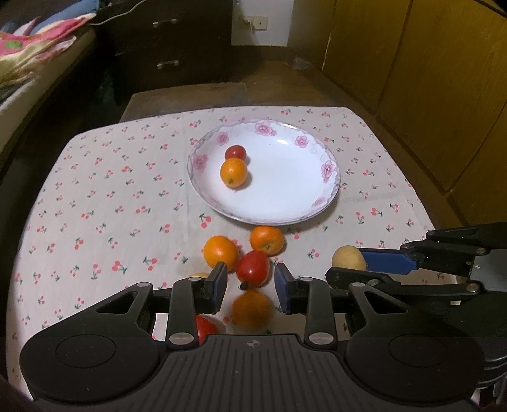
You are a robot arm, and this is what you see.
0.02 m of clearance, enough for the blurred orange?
no

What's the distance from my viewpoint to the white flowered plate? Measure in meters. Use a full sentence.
The white flowered plate lies at roughly 0.254 m from the camera.

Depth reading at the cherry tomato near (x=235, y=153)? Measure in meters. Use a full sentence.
The distance from the camera to the cherry tomato near (x=235, y=153) is 0.294 m.

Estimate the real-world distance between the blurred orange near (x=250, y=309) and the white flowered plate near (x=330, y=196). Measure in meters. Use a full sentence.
The distance of the blurred orange from the white flowered plate is about 0.147 m.

